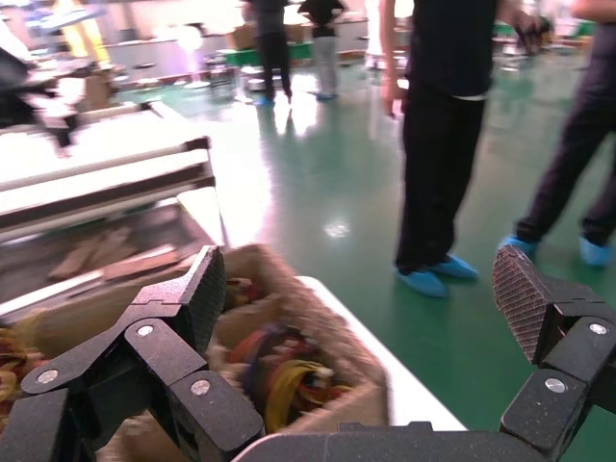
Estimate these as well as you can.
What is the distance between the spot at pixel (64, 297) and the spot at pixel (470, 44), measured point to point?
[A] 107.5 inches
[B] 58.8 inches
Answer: B
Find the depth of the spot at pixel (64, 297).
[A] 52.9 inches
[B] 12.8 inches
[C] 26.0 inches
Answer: A
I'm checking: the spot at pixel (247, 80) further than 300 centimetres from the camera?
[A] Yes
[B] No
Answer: A
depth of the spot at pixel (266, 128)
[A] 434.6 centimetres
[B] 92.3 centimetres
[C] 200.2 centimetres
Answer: A
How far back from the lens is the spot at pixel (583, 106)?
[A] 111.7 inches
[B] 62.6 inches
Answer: B
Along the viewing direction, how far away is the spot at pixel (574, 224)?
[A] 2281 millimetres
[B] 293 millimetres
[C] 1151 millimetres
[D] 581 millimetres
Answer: A
